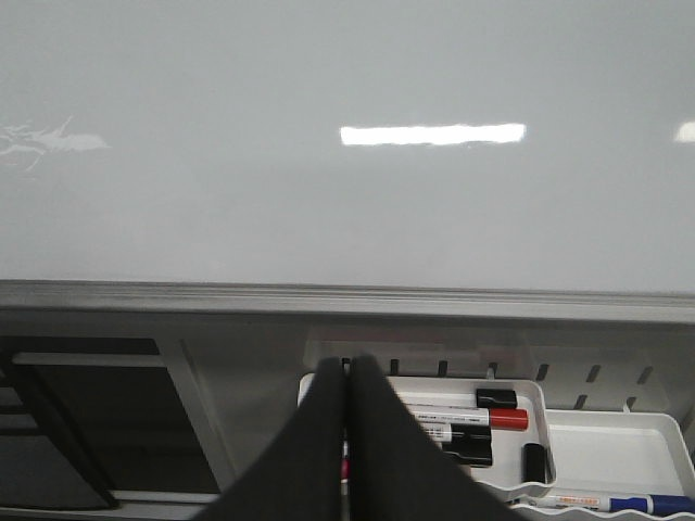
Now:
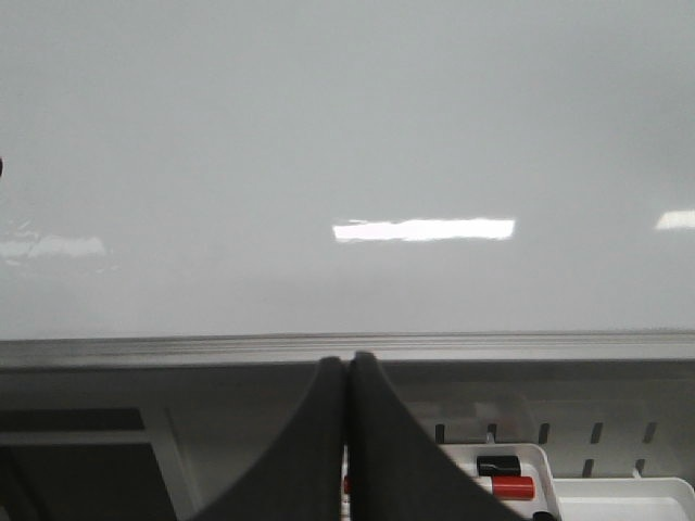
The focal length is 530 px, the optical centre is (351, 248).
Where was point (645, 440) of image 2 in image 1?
[639, 381]
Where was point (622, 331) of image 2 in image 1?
[632, 293]
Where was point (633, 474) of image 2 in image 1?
[623, 409]
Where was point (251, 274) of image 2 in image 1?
[260, 224]
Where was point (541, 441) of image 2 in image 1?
[539, 377]
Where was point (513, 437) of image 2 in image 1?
[512, 373]
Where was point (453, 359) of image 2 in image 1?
[460, 315]
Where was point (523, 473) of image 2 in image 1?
[519, 406]
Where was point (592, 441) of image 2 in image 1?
[588, 380]
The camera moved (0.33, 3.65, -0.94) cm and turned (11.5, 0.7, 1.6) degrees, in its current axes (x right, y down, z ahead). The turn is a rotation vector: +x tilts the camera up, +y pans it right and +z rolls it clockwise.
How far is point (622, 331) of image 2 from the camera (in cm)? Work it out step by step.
In image 1: (632, 293)
Lens distortion: small
Without the rotation = (632, 293) rotated by (-11.5, -0.7, -1.6) degrees = (637, 395)
Disparity in y = 395 − 331 = 64 px
Pixels from centre = 395 − 248 = 147 px
Depth = (focal length × move down − pixels from centre × move ahead) / disparity = (530 × 3.65 − 147 × (-0.94)) / 64 = (1934.5 − (-138.18)) / 64 = 2072.68 / 64 = 32.4 cm
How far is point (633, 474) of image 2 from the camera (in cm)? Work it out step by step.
In image 1: (623, 409)
Lens distortion: small
Without the rotation = (623, 409) rotated by (-11.5, -0.7, -1.6) degrees = (644, 524)
Disparity in y = 524 − 474 = 50 px
Pixels from centre = 524 − 248 = 276 px
Depth = (focal length × move down − pixels from centre × move ahead) / disparity = (530 × 3.65 − 276 × (-0.94)) / 50 = (1934.5 − (-259.44)) / 50 = 2193.94 / 50 = 43.9 cm
